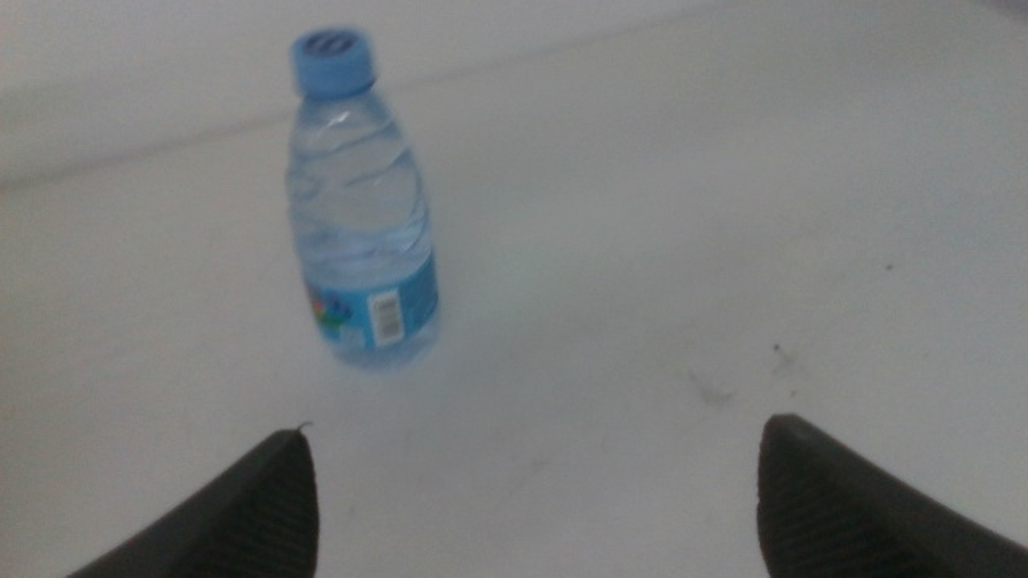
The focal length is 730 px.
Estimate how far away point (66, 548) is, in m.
0.32
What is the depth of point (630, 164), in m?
0.51
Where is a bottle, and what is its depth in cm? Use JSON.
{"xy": [358, 203], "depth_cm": 31.6}
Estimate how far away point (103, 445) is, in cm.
35.7
